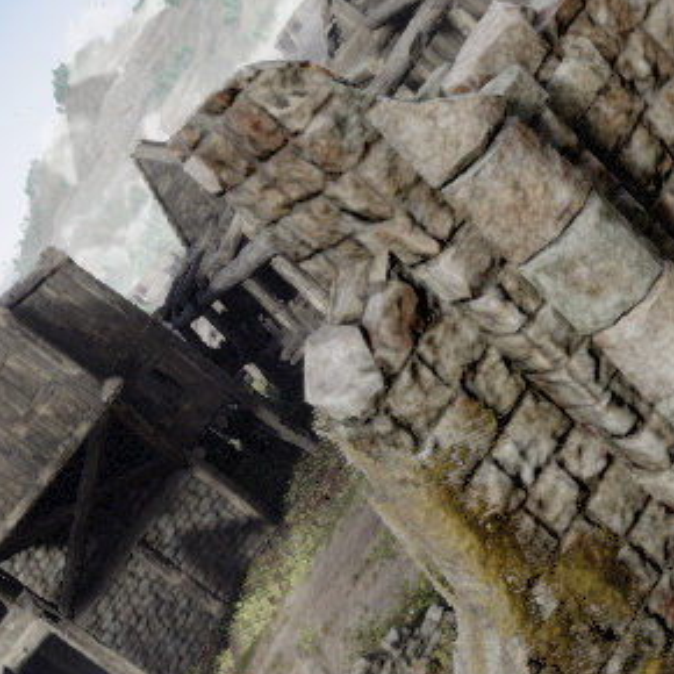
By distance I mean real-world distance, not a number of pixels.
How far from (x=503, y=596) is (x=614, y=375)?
158 cm

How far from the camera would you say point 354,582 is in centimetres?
1334

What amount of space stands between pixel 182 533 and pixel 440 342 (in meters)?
14.0

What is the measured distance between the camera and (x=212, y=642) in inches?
664

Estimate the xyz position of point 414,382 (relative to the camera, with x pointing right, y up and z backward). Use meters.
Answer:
(0.45, -0.31, -4.75)

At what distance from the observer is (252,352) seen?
22301 mm

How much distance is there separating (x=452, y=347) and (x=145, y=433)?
12382mm

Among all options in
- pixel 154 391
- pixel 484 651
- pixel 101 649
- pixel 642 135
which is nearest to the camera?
pixel 484 651

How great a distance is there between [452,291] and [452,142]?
85 centimetres

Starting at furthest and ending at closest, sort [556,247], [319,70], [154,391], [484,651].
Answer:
[154,391] > [484,651] > [556,247] > [319,70]

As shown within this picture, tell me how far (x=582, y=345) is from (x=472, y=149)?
1435 mm

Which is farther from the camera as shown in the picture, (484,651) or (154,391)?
(154,391)

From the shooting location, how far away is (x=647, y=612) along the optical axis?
5.38 metres

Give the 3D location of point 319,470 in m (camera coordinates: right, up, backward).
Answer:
(-0.52, -3.41, -18.46)

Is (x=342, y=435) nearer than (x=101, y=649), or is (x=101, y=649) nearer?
(x=342, y=435)

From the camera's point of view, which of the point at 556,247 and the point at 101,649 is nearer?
the point at 556,247

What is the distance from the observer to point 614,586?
17.1 feet

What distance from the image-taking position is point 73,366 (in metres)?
14.8

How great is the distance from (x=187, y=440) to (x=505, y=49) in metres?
14.0

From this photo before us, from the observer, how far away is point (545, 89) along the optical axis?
18.1 ft

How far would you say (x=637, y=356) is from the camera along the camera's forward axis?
16.3 ft

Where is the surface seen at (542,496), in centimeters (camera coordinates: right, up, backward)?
(132, -109, -509)

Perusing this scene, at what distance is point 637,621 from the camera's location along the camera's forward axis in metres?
5.27
